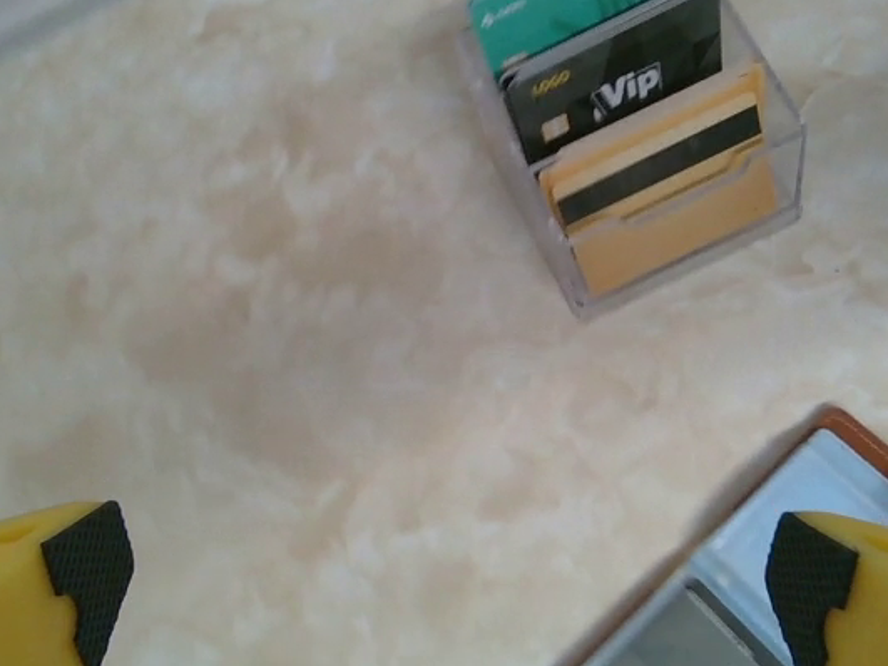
If a printer prints this photo starting from its top edge, which of the grey credit card at (x=693, y=653) or the black card at (x=656, y=51) gets printed first?
the black card

Someone sees this photo directly on a screen. Which half, right or left, should they look at to find the black card at (x=656, y=51)?
right

